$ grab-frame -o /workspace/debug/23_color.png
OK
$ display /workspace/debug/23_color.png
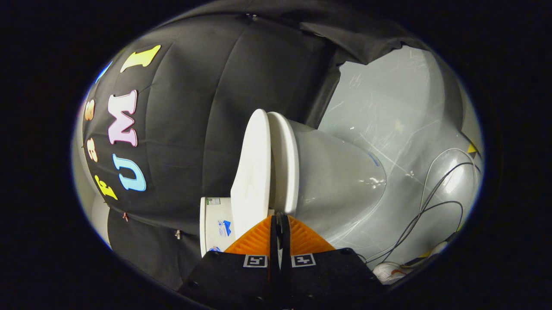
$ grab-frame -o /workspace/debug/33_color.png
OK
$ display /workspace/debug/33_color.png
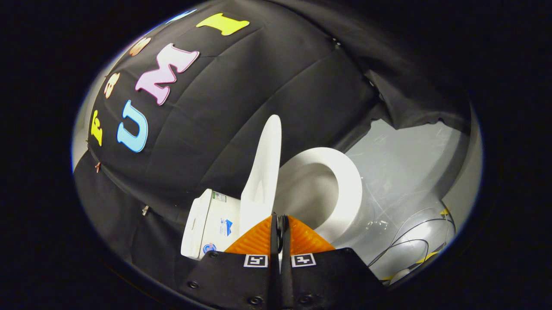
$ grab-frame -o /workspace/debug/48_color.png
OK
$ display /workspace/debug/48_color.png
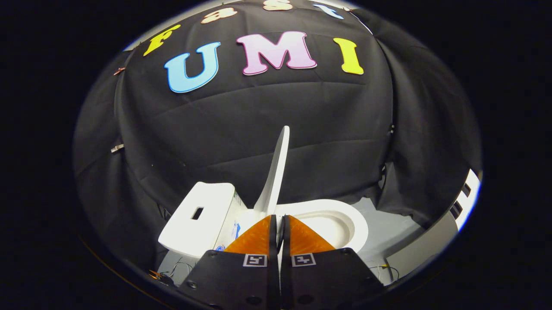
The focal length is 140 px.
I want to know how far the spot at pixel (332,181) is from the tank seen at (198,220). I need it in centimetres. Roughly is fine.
81 cm

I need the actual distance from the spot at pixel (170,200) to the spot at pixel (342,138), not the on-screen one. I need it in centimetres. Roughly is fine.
124 cm

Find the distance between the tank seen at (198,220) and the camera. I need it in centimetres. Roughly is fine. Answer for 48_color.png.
33 cm

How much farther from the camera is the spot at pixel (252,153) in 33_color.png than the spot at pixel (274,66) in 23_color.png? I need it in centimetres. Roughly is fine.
21 cm

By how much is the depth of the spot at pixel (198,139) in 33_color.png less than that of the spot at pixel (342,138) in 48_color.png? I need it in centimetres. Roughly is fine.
12 cm

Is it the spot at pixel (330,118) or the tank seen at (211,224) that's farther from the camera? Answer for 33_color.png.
the spot at pixel (330,118)

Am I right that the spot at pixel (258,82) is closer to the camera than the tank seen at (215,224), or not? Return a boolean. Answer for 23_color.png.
false

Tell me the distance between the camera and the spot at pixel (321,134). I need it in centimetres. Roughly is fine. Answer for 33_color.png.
77 cm

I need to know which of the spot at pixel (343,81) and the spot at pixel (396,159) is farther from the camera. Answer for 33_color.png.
the spot at pixel (343,81)

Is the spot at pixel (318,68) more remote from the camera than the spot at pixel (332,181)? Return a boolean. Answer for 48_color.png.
false

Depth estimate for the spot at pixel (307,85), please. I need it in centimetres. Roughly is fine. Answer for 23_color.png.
63 cm

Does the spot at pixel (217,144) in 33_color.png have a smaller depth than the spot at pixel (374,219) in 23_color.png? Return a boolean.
false

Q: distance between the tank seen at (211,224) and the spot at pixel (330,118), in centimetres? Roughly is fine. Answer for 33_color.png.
81 cm

